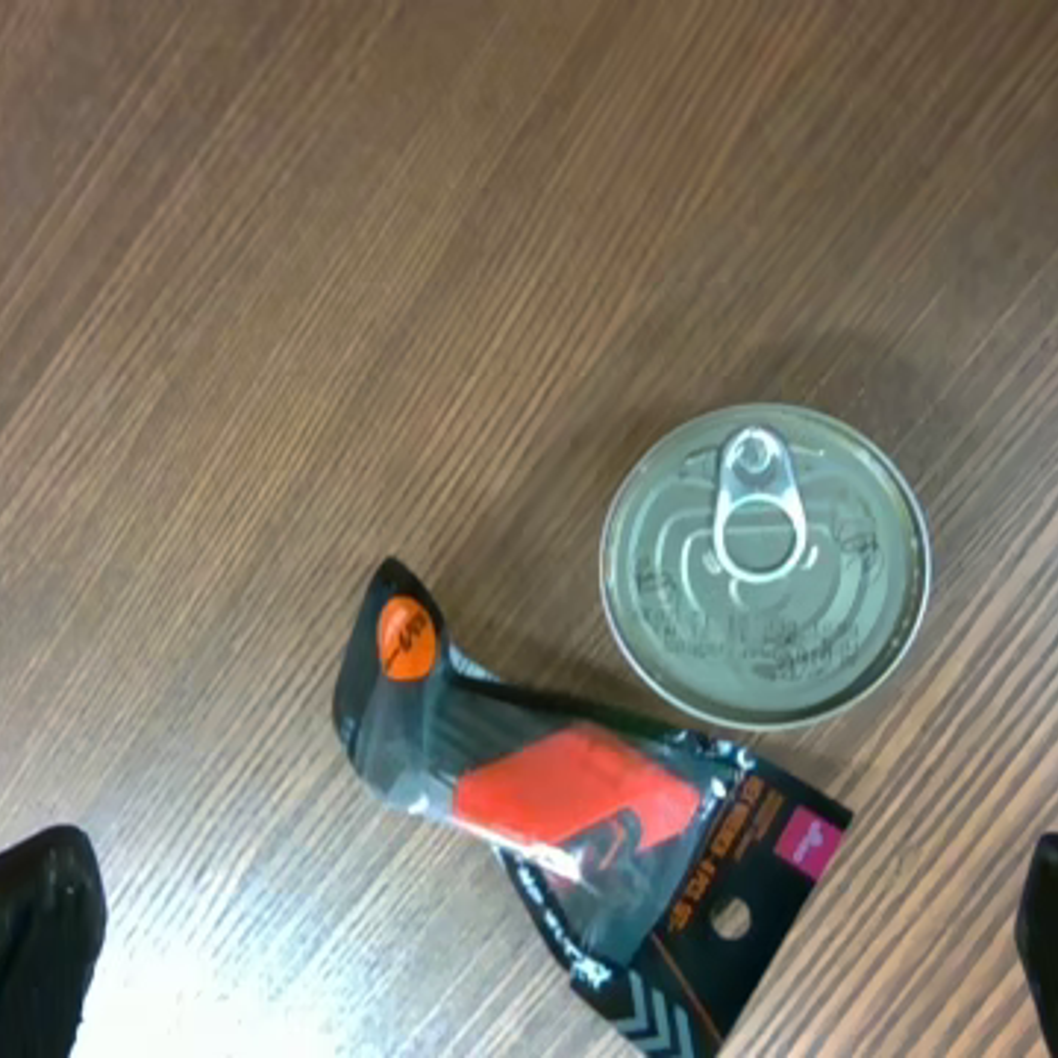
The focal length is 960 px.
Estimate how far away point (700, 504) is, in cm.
22.9
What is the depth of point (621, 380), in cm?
26.1
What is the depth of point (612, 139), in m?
0.263
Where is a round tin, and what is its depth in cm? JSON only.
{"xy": [762, 530], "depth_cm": 22.8}
